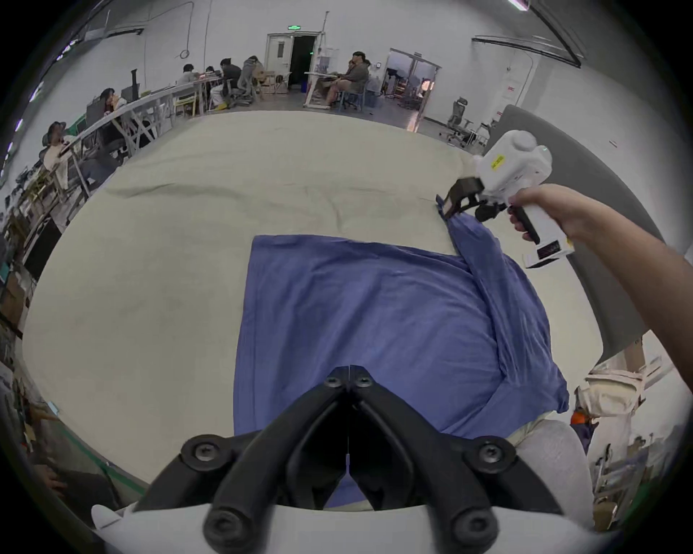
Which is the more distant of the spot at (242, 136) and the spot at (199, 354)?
The spot at (242, 136)
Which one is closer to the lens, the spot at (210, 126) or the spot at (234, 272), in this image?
The spot at (234, 272)
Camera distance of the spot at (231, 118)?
0.728 meters
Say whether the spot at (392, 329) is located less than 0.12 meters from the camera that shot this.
No
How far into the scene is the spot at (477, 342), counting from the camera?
0.267 meters
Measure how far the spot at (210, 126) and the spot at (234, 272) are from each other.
0.913 meters
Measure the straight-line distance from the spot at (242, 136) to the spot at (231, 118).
0.423 meters
